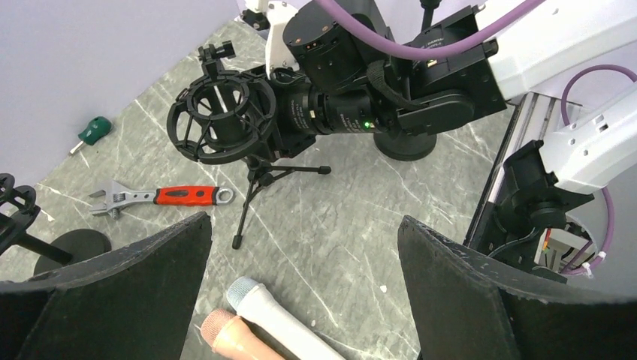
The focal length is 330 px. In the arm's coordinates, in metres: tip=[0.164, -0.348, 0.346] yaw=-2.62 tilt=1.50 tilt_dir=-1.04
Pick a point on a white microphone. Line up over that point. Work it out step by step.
White microphone: at (258, 307)
Going straight down, the gripper lands at: (329, 341)
Offset right in the picture ≈ -0.089 m
Offset up in the picture ≈ 0.032 m
Picture right, in the arm's axes = (cos(yaw), sin(yaw)) = (cos(-2.62), sin(-2.62)) = (-0.867, -0.498)
Picture up, in the arm's axes = (-sin(yaw), cos(yaw)) = (0.498, -0.867)
Move = offset right * picture right + offset up * picture up = -0.089 * (-0.867, -0.498) + 0.032 * (0.498, -0.867) = (0.093, 0.017) m
Target = tip + move = (0.164, -0.348) + (0.093, 0.017) = (0.257, -0.331) m
Length of the move = sqrt(0.093^2 + 0.017^2) = 0.095 m
Lined up before the move (within 0.02 m)? 0.095 >= 0.02, so no
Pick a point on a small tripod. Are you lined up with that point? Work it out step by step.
Small tripod: at (261, 179)
Going straight down, the gripper lands at: (329, 341)
Offset right in the picture ≈ -0.102 m
Offset up in the picture ≈ 0.224 m
Picture right, in the arm's axes = (cos(yaw), sin(yaw)) = (cos(-2.62), sin(-2.62)) = (-0.867, -0.498)
Picture up, in the arm's axes = (-sin(yaw), cos(yaw)) = (0.498, -0.867)
Move = offset right * picture right + offset up * picture up = -0.102 * (-0.867, -0.498) + 0.224 * (0.498, -0.867) = (0.200, -0.143) m
Target = tip + move = (0.164, -0.348) + (0.200, -0.143) = (0.364, -0.491) m
Length of the move = sqrt(0.200^2 + (-0.143)^2) = 0.246 m
Lined up (within 0.02 m)? 0.246 >= 0.02, so no
